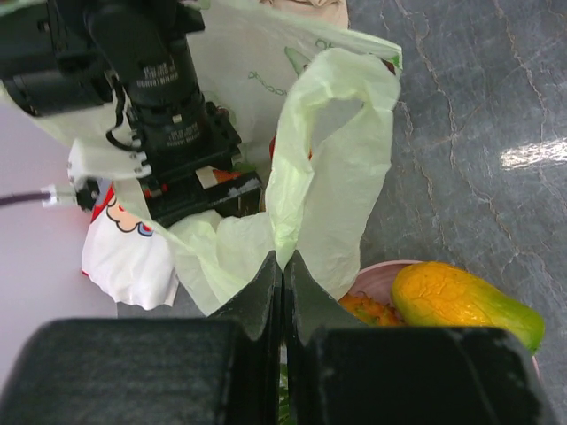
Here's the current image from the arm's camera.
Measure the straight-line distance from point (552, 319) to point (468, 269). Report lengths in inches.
2.9 in.
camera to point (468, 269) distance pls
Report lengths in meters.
0.325 m.
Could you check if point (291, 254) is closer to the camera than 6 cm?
No.
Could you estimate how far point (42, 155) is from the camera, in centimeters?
54.0 cm.
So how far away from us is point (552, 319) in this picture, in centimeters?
29.1 cm.
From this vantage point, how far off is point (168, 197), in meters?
0.300 m.
